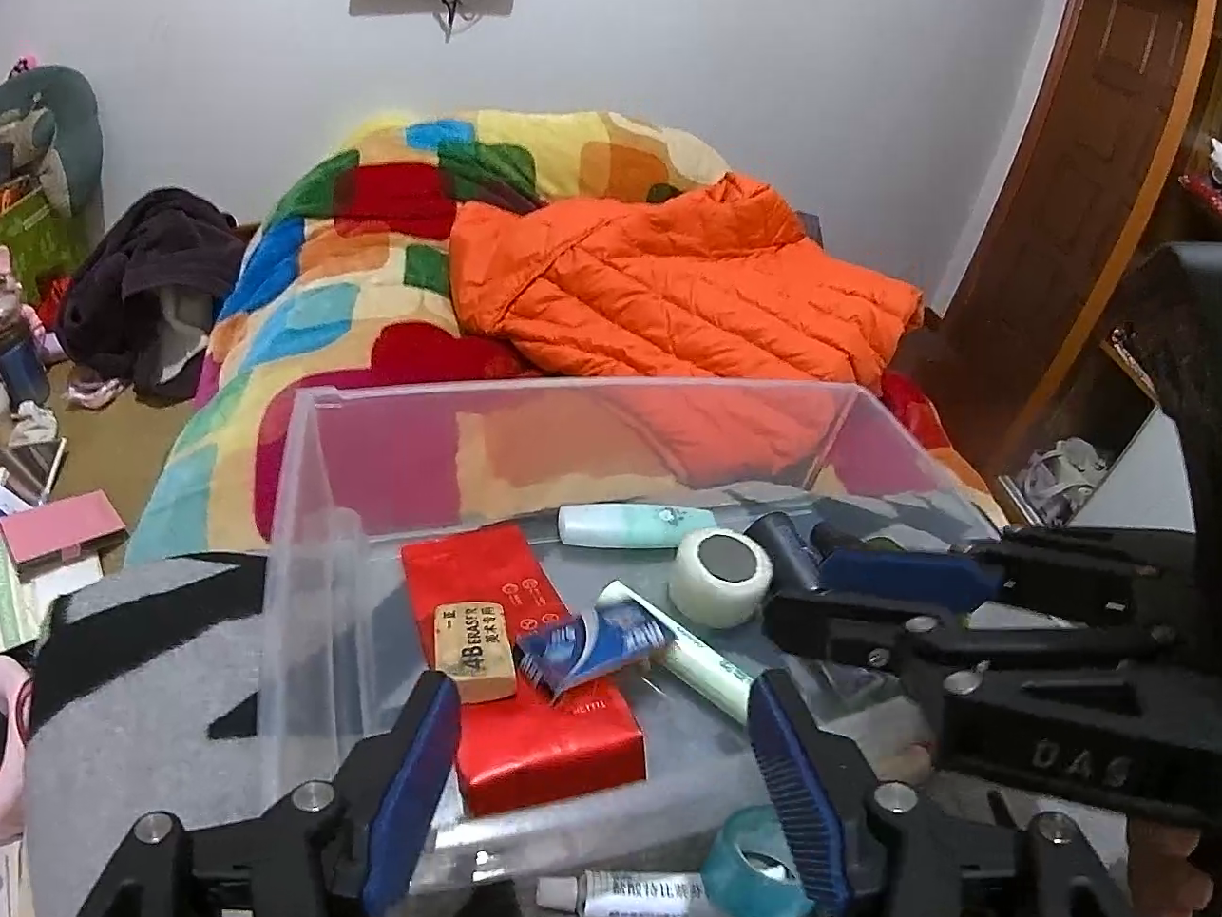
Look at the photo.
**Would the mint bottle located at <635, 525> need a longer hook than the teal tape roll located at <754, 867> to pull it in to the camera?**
Yes.

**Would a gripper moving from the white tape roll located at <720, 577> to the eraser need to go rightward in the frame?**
No.

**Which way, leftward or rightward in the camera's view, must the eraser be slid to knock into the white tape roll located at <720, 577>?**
Rightward.

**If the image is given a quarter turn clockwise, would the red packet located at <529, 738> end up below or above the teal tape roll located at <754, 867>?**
Above.

